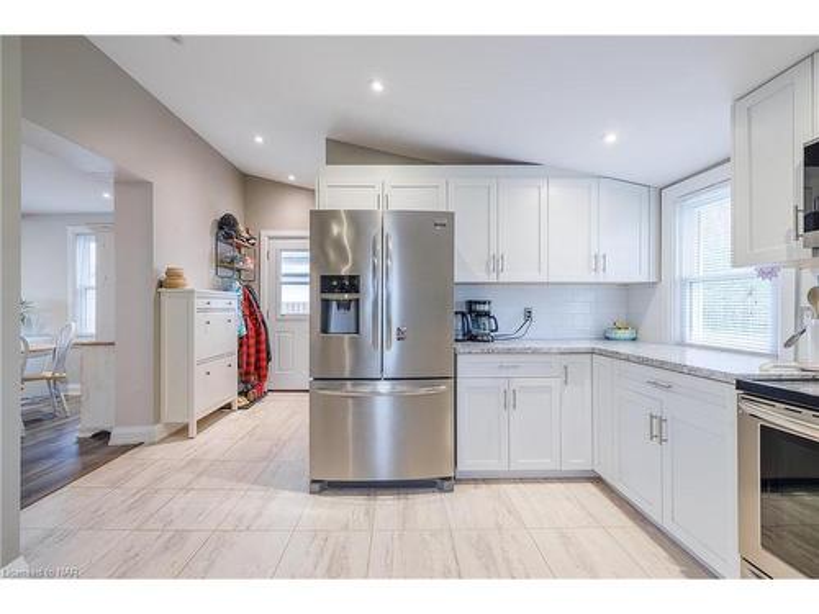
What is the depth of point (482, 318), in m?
3.365
